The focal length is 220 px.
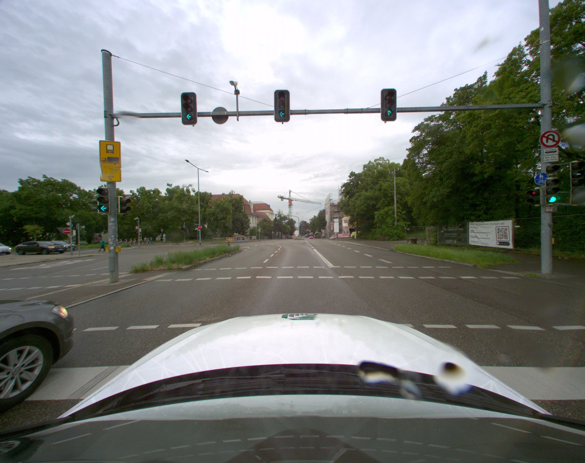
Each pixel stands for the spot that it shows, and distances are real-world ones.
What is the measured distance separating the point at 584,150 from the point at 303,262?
15118mm

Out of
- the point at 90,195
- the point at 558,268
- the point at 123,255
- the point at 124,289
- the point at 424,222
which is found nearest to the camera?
the point at 124,289

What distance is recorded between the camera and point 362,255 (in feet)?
48.0

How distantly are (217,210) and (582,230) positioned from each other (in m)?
50.6

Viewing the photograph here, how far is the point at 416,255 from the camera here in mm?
14267

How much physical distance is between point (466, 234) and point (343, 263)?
12774 millimetres

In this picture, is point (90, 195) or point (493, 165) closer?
point (493, 165)

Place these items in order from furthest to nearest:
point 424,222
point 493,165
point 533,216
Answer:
point 424,222 → point 533,216 → point 493,165

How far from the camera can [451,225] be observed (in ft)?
57.9

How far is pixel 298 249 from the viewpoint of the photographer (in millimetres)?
19443

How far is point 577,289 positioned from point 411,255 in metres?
8.80

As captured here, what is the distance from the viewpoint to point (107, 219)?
4966 cm

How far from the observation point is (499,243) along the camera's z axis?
1426 cm

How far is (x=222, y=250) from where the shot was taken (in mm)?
15817

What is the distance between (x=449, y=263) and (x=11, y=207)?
6787 cm

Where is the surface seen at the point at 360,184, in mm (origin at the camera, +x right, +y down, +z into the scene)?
(12229, -8570, 41676)

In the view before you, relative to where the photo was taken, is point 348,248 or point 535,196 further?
point 348,248

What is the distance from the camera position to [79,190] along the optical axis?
45.8 m

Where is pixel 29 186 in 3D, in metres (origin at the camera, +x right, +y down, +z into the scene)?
(-48.68, -7.87, 39.84)

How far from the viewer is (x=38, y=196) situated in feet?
129

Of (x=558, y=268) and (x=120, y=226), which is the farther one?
(x=120, y=226)

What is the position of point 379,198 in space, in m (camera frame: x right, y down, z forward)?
(14.03, -5.30, 36.86)

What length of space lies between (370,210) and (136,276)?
3613 cm
